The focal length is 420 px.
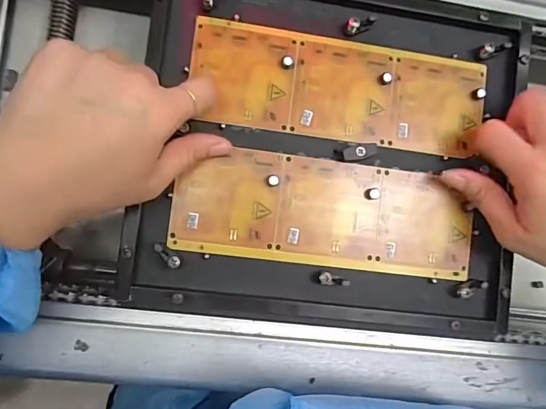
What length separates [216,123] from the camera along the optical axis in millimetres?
283

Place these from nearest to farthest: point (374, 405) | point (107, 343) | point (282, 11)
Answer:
point (374, 405)
point (107, 343)
point (282, 11)

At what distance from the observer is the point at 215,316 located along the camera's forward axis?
0.924 feet

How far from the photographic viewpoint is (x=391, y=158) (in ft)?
0.99

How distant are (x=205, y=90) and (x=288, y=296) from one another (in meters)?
0.14

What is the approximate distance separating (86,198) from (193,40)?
0.447 ft

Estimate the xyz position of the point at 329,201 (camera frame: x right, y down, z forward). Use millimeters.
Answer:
(40, -2, 295)

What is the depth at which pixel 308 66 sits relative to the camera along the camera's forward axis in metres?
0.30

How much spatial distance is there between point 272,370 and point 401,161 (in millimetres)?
171

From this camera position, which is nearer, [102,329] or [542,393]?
[102,329]

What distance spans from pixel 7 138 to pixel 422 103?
26.0 cm

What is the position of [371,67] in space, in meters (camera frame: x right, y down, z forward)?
(0.070, -0.098, 0.301)

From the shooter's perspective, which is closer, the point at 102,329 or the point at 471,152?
the point at 102,329

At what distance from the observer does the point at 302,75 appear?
0.29m

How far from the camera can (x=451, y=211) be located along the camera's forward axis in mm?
303

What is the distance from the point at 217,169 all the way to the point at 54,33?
0.19 metres

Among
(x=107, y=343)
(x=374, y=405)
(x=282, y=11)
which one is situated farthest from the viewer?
(x=282, y=11)

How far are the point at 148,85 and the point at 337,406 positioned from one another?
18.8 centimetres

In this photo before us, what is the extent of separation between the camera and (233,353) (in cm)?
27.5

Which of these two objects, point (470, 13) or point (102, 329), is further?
point (470, 13)

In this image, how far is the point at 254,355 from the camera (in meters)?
0.28

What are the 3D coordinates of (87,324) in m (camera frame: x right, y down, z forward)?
(-0.119, 0.077, 0.269)

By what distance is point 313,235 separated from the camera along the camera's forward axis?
0.29 metres
